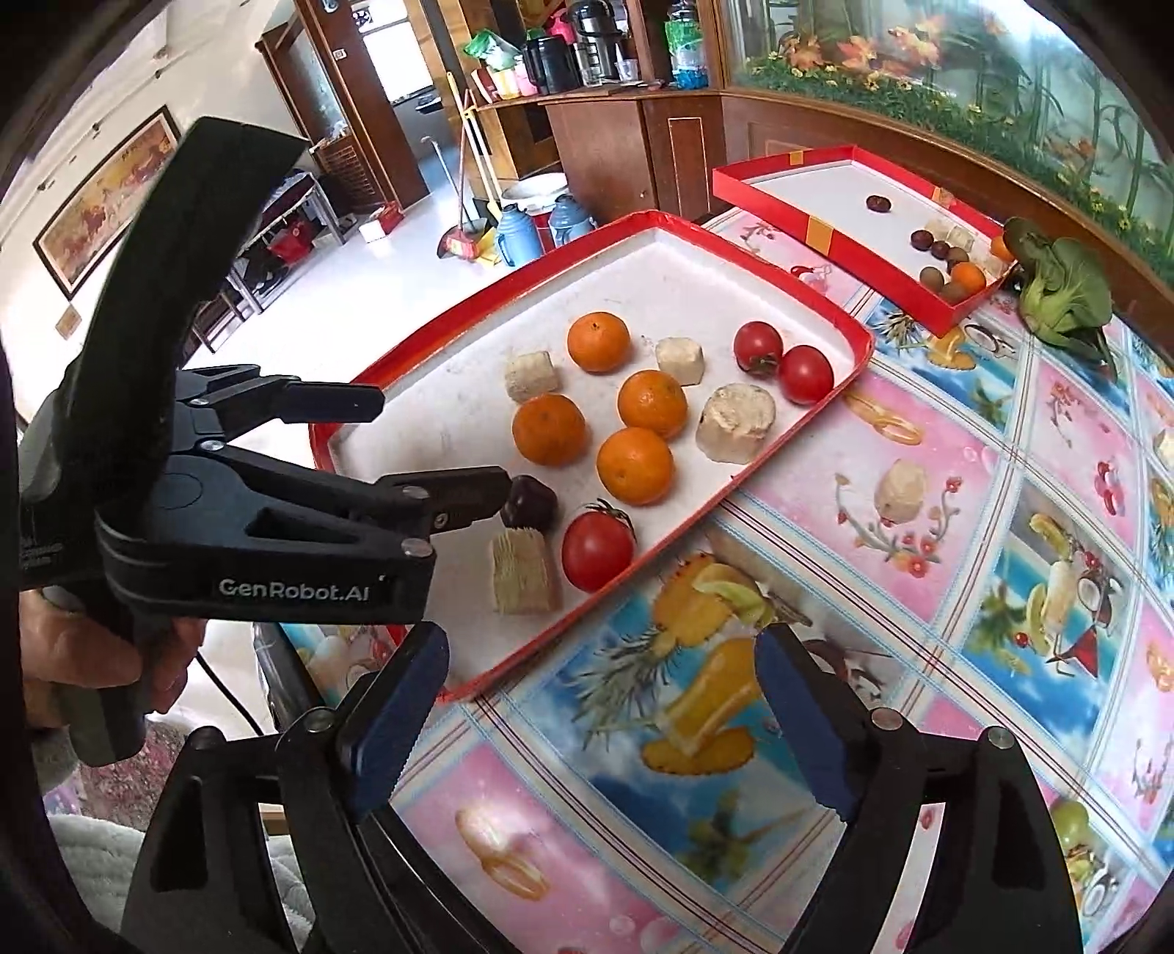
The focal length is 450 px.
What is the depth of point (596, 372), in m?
0.260
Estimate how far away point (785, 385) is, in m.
0.225
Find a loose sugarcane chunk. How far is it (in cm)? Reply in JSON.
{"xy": [901, 490], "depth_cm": 17.9}
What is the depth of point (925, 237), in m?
0.275
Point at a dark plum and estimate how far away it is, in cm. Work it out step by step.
Pixel: (530, 501)
Endpoints: (524, 528), (541, 482)
Apparent size = √((541 − 524)² + (528 − 482)²) = 49 px
Physical size ≈ 2.2 cm
Depth = focal length × physical size / apparent size = 450 × 2.2 / 49 = 20.2 cm
